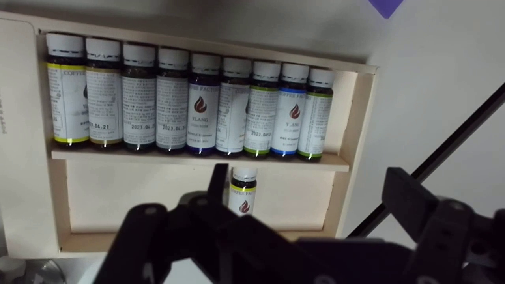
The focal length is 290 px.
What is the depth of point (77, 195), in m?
0.25
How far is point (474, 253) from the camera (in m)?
0.12
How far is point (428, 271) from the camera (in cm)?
7.2
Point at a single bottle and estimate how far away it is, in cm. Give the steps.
Location: (242, 198)
Opposite edges: (229, 189), (255, 193)
Size in pixels = √((255 − 229)² + (193 − 189)²) = 26 px
Physical size ≈ 2.3 cm
Depth = focal length × physical size ÷ size in pixels = 290 × 2.3 ÷ 26 = 25.7 cm
